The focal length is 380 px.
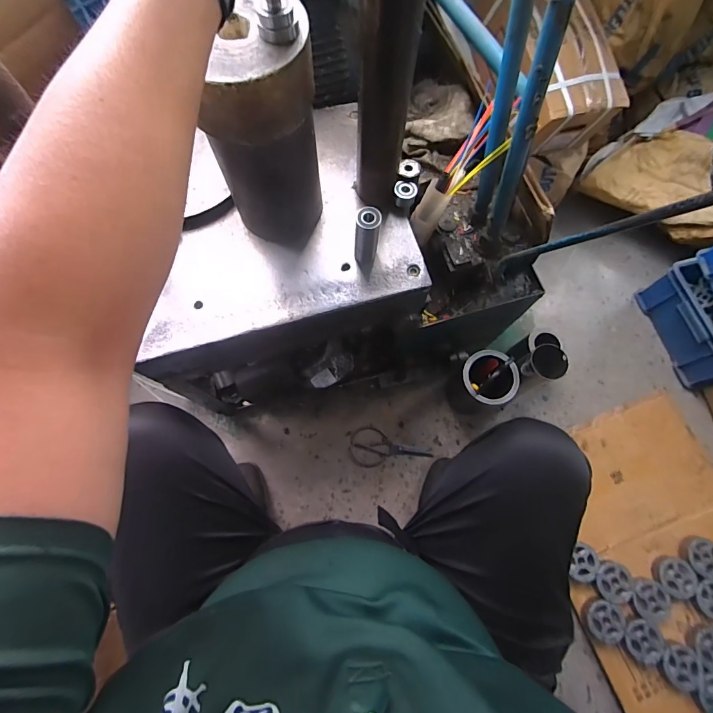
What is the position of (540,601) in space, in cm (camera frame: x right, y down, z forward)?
(22.0, 29.3, 45.6)

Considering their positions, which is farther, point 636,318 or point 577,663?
point 636,318

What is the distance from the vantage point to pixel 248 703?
0.225 m

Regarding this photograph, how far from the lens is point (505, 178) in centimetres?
56.4

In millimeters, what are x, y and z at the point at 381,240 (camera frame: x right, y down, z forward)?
(39, -183, 605)

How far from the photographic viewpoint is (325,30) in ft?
2.171

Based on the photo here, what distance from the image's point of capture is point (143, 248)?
8.58 inches

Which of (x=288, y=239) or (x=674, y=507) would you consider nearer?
(x=288, y=239)

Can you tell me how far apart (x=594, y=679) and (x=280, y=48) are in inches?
48.50

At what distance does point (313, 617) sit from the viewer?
31.0 centimetres

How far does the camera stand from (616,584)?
831mm

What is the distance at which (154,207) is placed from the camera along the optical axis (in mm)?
223

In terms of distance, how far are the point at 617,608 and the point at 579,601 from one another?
72 millimetres

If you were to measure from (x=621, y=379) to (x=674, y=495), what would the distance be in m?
0.296

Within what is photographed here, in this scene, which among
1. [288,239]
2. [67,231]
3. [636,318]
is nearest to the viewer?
[67,231]

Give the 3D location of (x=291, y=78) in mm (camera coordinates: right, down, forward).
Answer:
(-65, -276, 379)

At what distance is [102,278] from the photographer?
20.0 centimetres

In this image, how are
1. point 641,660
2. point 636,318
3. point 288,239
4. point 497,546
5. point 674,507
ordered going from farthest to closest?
point 636,318 > point 674,507 > point 641,660 > point 288,239 > point 497,546

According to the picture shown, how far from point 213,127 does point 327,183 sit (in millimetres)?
253

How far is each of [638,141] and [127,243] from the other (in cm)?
140.4

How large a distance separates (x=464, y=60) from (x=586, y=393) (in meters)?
0.823

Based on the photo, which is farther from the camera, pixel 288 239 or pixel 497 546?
pixel 288 239

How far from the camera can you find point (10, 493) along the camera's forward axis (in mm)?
169
